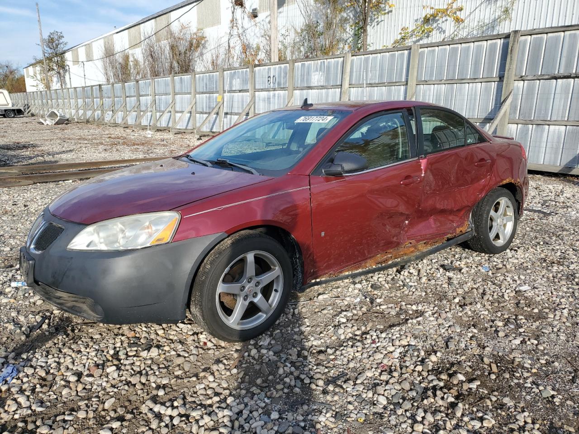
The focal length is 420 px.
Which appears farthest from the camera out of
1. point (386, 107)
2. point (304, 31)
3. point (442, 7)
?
point (304, 31)

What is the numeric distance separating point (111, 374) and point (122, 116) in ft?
99.6

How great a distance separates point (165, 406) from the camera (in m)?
2.29

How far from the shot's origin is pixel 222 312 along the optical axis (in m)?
2.72

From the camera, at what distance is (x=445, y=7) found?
17359mm

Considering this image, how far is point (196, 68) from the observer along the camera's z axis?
32.0 m

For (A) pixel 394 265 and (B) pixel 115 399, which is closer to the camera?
(B) pixel 115 399

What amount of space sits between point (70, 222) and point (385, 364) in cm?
220

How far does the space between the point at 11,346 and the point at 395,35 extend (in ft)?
66.7

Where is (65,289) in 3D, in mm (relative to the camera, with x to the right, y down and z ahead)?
(-1351, 438, 2502)

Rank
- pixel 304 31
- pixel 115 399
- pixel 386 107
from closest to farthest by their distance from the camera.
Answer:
1. pixel 115 399
2. pixel 386 107
3. pixel 304 31

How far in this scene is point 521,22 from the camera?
51.2 feet

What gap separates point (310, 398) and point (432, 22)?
19288mm

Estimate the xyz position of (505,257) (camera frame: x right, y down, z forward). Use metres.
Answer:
(2.32, 0.44, 4.45)

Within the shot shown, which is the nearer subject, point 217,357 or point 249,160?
point 217,357

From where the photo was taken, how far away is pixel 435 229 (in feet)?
12.6

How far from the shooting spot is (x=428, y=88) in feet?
35.9

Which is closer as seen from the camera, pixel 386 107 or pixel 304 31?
pixel 386 107

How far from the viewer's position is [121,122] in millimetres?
28953

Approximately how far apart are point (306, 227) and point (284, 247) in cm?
23

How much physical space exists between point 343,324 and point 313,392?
79 centimetres

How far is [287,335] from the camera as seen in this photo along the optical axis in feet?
9.83

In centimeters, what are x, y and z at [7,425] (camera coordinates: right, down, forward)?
(-146, 108, 214)
